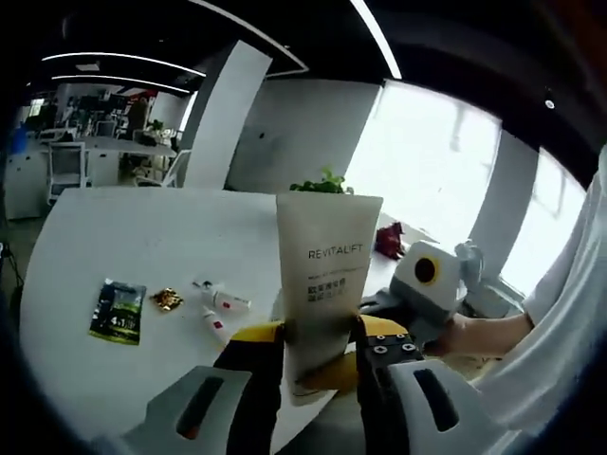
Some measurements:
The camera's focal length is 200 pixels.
Question: Checking: how far is the surface at <379, 137> from my camera right now?
Answer: It's about 2.348 metres away.

Question: What is the distance between the surface at <214, 109> and the surface at <379, 137>, measured point to point?
Answer: Around 2.293 metres, point to point.

Question: What's the camera depth reading for the surface at <336, 305>?
Answer: 0.096 metres from the camera.

Question: Tell me if the surface at <356, 185> is nearer to the camera than 6 metres. Return a boolean.
Answer: True

Question: Distance of the surface at <214, 109> from the lens?
Answer: About 2.228 metres from the camera.

Question: So how far away from us is the surface at <403, 302> in this picture?
Answer: Estimated at 0.178 metres.

Question: What's the range from the camera to the surface at <425, 290>?
Answer: 0.155 metres, roughly.

Question: Estimate the distance between the camera and the surface at <170, 236>.
Answer: I'd say 0.556 metres.

